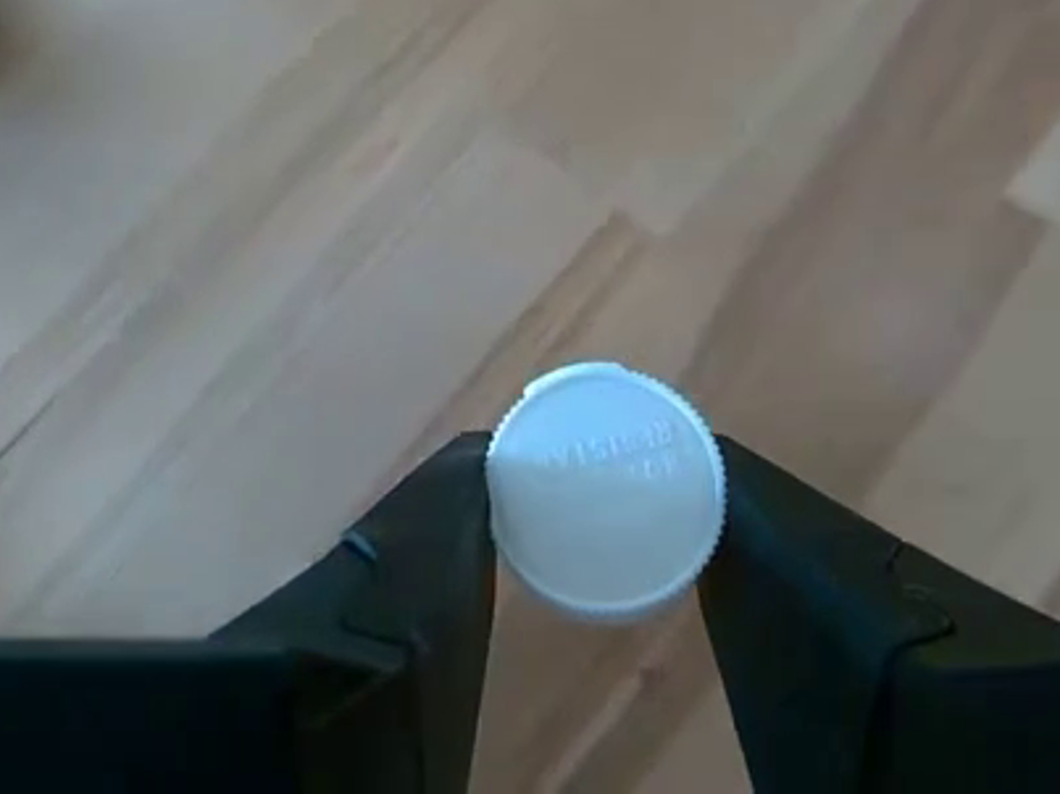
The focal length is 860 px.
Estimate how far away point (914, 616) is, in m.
0.063
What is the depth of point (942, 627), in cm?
6.1
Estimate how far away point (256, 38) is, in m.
0.186
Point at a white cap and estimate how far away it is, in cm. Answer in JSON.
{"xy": [608, 487], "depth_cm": 9.0}
